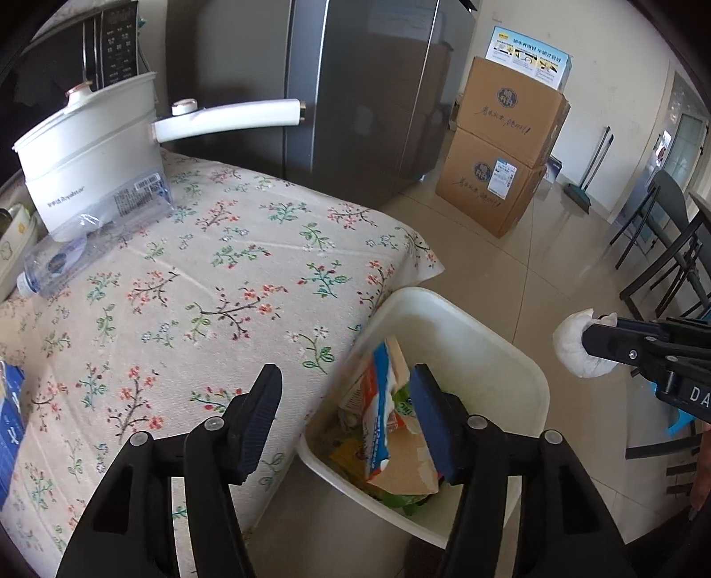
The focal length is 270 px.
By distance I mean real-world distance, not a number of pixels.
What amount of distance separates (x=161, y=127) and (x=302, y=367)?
34.6cm

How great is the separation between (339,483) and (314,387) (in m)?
0.081

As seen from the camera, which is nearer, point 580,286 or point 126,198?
point 126,198

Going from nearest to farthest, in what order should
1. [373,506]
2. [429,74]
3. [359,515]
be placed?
1. [373,506]
2. [359,515]
3. [429,74]

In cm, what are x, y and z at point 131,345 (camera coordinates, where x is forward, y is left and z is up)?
(16.7, 17.4, -3.6)

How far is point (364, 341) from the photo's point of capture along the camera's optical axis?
226mm

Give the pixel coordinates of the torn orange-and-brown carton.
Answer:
(387, 427)

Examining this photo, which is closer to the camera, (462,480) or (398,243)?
(462,480)

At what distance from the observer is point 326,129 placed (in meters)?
0.403

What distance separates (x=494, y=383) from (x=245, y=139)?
0.597 m

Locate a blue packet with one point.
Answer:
(9,414)

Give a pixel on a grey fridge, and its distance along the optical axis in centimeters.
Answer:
(365,89), 41.8 centimeters

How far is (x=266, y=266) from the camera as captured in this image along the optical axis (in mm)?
234

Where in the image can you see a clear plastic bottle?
[89, 231]

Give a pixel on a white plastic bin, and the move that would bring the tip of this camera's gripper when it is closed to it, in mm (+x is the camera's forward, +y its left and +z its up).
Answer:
(485, 333), offset (149, -156, -2)

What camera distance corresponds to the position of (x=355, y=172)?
0.576 m

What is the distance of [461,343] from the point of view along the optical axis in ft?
0.996

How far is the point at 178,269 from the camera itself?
0.220 metres

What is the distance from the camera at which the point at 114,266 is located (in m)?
0.210

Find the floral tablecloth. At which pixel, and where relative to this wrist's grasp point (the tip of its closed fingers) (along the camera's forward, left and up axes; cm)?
(213, 285), offset (8.3, 11.4, 4.8)

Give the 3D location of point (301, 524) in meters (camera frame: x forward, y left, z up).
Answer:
(0.326, 0.075, -0.362)

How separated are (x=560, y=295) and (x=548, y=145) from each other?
0.561m

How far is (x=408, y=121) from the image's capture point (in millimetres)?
643
